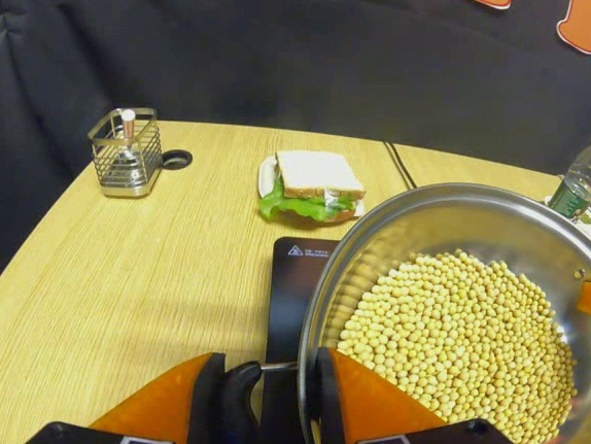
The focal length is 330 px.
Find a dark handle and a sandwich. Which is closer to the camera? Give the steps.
Dark handle: at (235, 428), depth ≈ 9.6 cm
Sandwich: at (308, 185), depth ≈ 42.5 cm
Comparison: 9.6 < 42.5
Closer to the camera: dark handle
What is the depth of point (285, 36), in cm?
52.8
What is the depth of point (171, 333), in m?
0.300
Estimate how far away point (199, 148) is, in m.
0.589
